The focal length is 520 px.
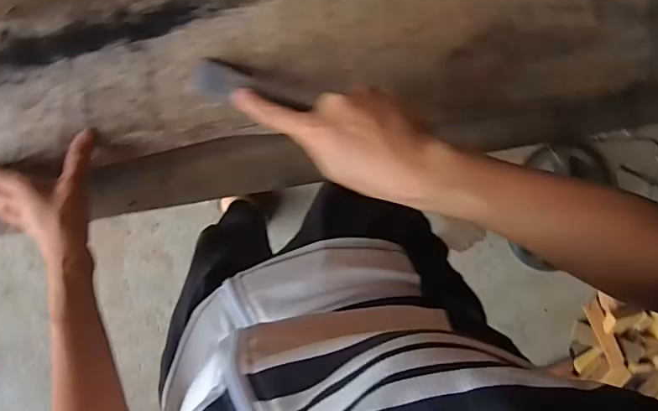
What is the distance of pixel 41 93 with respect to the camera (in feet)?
1.375

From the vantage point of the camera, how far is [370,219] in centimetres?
50.2

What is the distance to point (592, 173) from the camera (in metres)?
1.385

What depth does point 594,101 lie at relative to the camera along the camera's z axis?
54.4 cm

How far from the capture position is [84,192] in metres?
0.413

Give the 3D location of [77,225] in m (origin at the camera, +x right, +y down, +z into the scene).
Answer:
(-0.210, 0.019, 0.395)

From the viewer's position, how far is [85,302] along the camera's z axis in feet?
1.255

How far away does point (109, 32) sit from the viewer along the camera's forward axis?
0.422 meters

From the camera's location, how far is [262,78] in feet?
1.476

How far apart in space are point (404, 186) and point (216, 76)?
0.209 metres

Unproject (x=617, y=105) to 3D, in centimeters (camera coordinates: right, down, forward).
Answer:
(35.5, -11.9, 55.7)

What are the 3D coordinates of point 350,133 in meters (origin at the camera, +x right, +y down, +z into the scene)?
(0.015, -0.051, 0.360)

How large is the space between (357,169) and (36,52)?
32.1cm

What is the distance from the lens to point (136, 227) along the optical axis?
1.204m

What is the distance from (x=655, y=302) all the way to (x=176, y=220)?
1.105 metres
